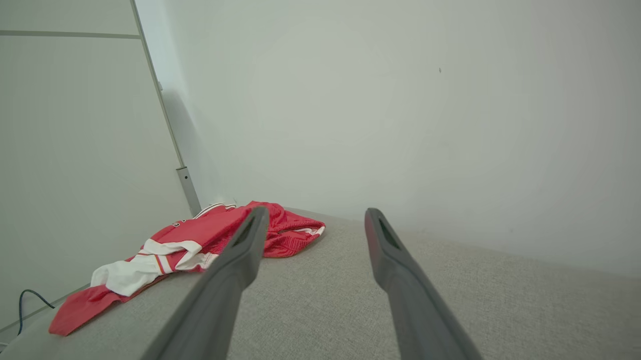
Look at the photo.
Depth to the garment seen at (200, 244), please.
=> 33.4 cm.
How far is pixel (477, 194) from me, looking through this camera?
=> 51.0 cm.
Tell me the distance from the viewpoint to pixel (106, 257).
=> 83.2 cm.
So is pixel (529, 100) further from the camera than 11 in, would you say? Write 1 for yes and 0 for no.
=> 1
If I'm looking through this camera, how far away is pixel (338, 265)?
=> 30.6 cm.
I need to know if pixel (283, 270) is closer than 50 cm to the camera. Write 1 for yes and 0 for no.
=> 1
